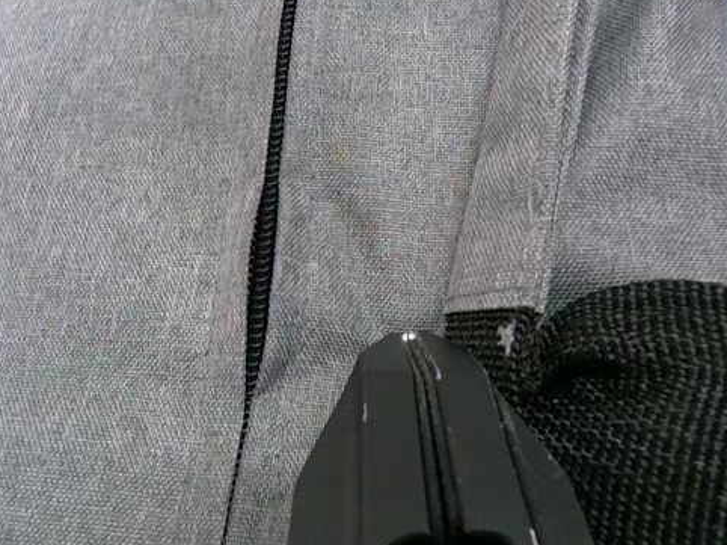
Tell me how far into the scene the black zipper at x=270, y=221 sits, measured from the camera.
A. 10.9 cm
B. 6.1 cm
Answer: A
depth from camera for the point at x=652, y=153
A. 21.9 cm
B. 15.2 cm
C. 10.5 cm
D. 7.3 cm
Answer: C
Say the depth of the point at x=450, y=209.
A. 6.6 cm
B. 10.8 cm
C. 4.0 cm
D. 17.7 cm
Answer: B
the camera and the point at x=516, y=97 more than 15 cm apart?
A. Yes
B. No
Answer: B
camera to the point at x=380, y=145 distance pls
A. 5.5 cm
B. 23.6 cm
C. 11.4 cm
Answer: C
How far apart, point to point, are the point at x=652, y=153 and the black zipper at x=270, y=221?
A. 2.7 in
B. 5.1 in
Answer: A
